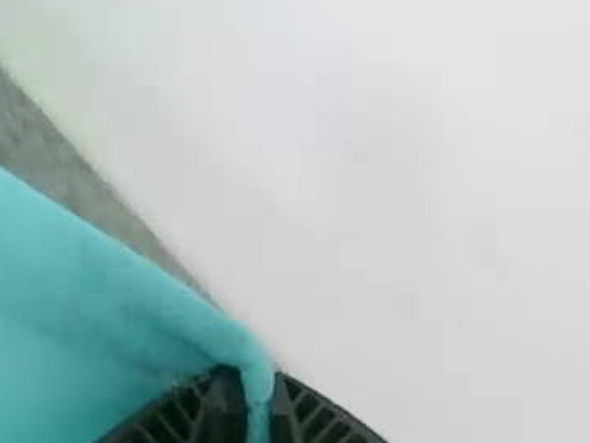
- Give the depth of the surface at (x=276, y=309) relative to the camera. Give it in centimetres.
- Close to 37 centimetres.
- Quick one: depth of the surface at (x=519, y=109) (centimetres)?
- Roughly 28 centimetres from the viewpoint.
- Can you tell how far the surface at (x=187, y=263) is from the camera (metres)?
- About 0.35 metres.
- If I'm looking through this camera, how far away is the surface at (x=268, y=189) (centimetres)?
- About 34 centimetres from the camera.
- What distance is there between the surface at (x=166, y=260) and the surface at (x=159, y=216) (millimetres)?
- Around 21 millimetres, point to point.
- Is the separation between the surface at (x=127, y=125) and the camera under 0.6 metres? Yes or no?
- yes
